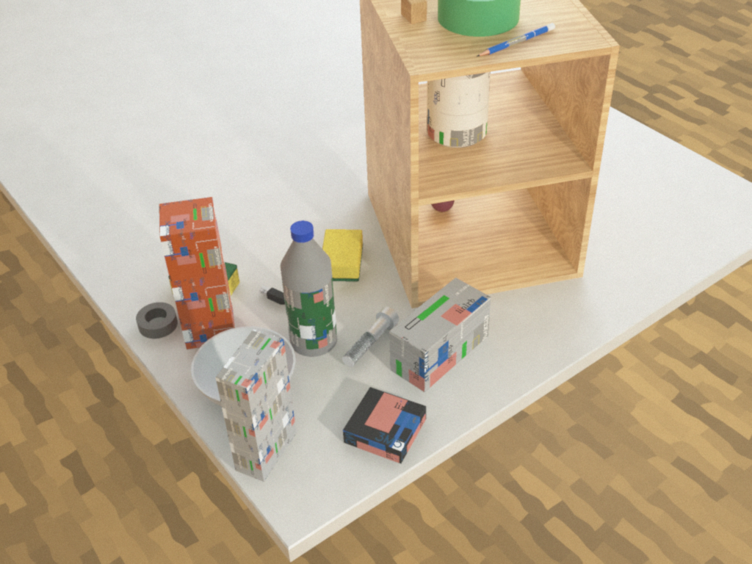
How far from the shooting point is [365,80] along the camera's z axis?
142.6 centimetres

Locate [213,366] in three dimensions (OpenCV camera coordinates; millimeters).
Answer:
(-223, 116, 1277)

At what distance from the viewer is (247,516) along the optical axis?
6.764 ft

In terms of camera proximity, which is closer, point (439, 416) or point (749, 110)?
point (439, 416)

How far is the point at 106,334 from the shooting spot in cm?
250.2

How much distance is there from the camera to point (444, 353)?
1.25 meters

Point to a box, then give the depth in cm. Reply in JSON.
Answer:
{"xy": [385, 424], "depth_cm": 118.2}

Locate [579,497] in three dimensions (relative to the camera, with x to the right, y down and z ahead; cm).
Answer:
(45.2, 48.0, 207.3)

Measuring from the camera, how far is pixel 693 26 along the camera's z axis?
369.9 centimetres

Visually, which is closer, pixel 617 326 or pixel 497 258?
pixel 617 326

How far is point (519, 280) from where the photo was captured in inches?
55.26

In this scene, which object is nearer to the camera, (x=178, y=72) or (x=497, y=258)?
(x=497, y=258)

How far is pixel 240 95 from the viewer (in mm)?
1848

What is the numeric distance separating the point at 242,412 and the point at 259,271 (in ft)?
1.36

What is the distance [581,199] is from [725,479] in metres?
1.06

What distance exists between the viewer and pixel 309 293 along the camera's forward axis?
1231mm

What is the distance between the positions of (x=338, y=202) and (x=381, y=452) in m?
0.54

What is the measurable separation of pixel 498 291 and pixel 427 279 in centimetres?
10.7
